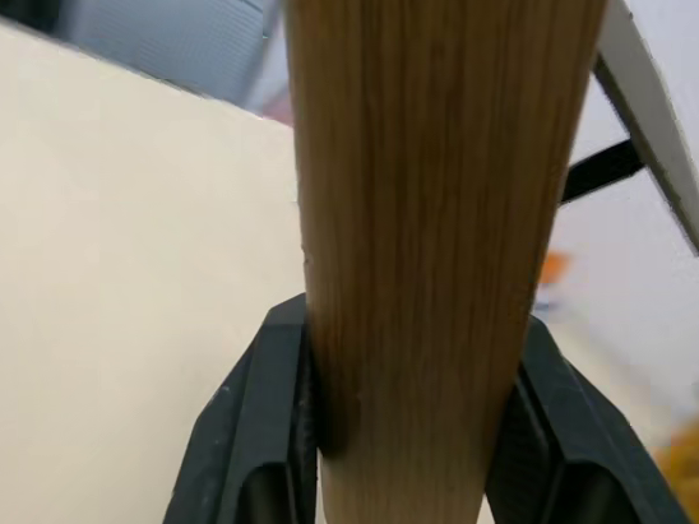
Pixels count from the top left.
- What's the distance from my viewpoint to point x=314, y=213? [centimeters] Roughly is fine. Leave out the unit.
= 6
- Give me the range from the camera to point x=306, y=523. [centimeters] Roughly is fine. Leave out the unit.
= 6
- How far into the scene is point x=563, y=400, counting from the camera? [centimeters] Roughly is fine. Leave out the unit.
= 6
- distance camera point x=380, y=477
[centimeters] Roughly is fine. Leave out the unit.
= 8
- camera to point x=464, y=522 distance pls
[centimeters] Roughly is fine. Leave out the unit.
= 9
